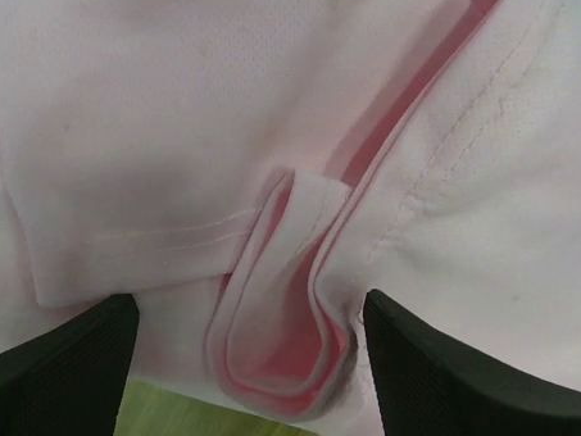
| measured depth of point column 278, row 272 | 14.3 centimeters |
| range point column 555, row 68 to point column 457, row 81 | 2.5 centimeters |
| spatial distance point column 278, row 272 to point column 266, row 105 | 4.6 centimeters |
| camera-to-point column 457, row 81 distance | 13.0 centimeters |
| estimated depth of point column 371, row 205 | 13.8 centimeters |
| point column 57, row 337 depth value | 10.1 centimeters |
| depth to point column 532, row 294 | 16.6 centimeters |
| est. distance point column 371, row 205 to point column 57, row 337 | 8.4 centimeters |
